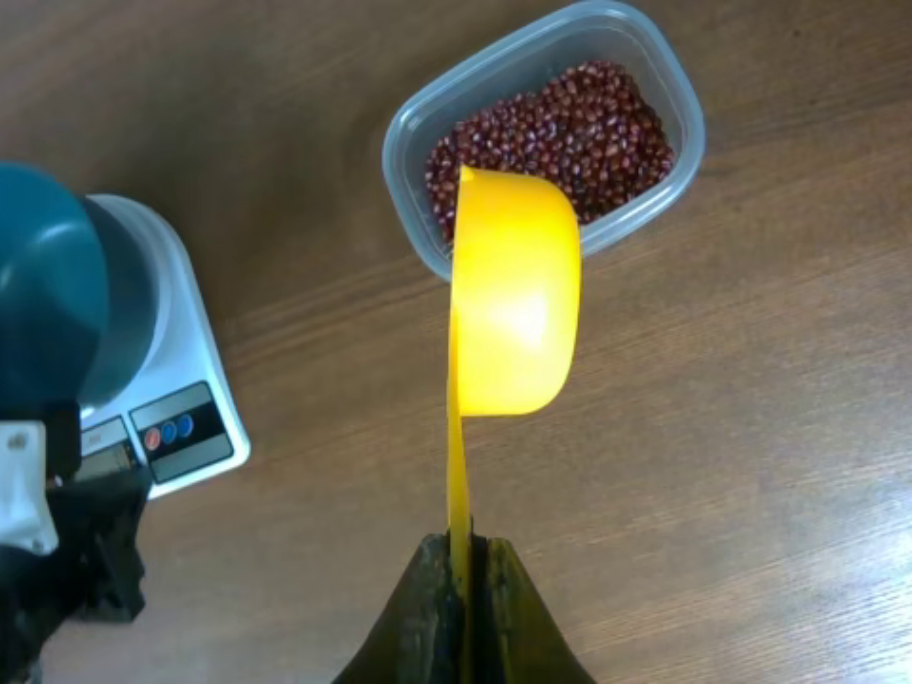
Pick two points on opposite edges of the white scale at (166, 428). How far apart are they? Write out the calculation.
Actual size ≈ 18.6 cm
Edge pixels: (162, 495), (172, 231)
Size in pixels = sqrt((172 - 162)^2 + (495 - 231)^2) = 264 px
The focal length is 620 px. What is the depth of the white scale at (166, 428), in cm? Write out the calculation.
Distance from the camera = focal length * actual size / size in pixels = 620 * 18.6 / 264 = 43.7 cm
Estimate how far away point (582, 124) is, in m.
0.345
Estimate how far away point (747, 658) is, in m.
0.349
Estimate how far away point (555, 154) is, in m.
0.348
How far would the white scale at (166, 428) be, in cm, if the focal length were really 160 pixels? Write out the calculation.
Distance from the camera = focal length * actual size / size in pixels = 160 * 18.6 / 264 = 11.3 cm
